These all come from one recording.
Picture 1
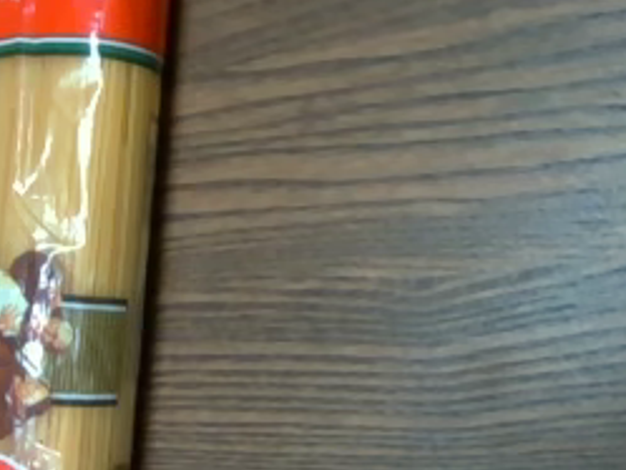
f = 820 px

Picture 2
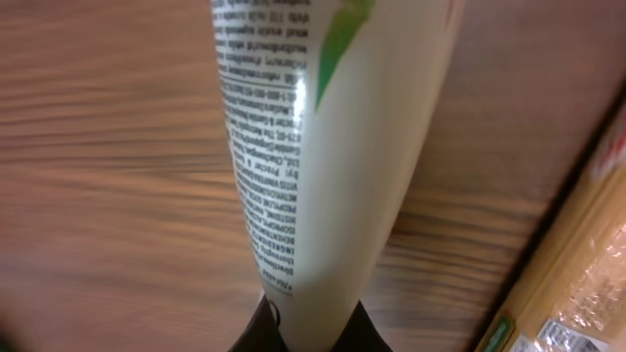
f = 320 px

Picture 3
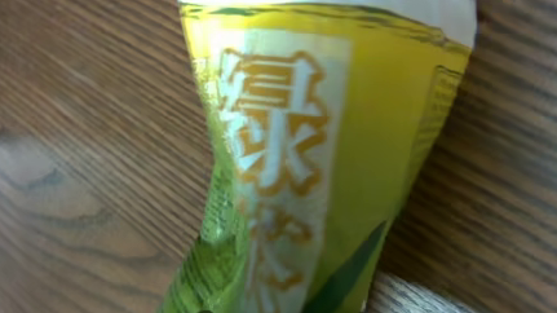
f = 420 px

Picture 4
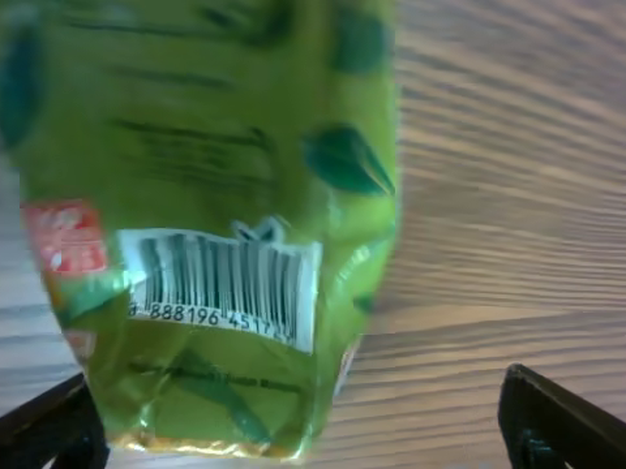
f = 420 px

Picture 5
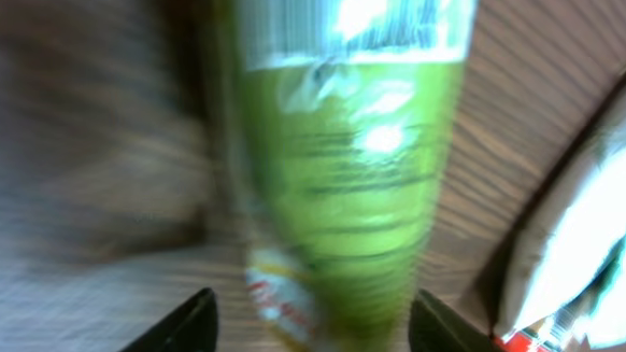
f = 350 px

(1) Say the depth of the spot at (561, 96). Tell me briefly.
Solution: Close to 0.209 meters.
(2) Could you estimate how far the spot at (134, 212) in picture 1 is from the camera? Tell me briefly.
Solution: Approximately 0.254 meters.
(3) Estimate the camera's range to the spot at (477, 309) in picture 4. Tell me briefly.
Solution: Looks like 0.153 meters.
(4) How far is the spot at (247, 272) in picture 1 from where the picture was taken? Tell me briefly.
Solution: Its depth is about 0.255 meters.
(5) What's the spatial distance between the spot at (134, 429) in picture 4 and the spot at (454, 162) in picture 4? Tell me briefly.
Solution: Approximately 0.103 meters.
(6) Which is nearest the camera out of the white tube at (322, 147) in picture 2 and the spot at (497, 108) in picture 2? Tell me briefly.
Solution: The white tube at (322, 147) in picture 2 is in front.
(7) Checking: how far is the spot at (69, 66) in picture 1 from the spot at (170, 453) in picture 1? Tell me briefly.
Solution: Around 0.124 meters, point to point.
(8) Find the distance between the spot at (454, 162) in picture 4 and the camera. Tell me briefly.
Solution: The depth is 0.122 meters.
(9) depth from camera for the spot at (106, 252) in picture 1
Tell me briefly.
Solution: Roughly 0.248 meters.
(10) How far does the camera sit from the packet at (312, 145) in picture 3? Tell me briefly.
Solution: 0.079 meters.
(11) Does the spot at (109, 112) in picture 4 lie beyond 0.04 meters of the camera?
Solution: yes
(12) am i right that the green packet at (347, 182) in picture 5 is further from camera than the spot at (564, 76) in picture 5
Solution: no
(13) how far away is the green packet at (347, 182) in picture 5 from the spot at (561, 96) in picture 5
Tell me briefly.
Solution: My estimate is 0.206 meters.
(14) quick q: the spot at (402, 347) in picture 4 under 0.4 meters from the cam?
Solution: yes
